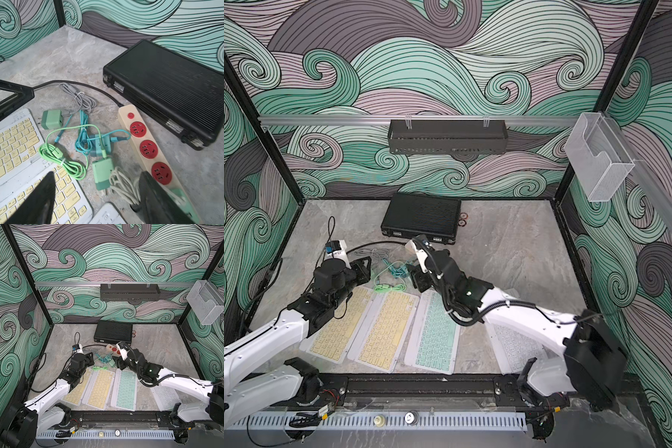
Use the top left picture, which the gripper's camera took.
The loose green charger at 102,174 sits 17 cm from the gripper's fingertips.
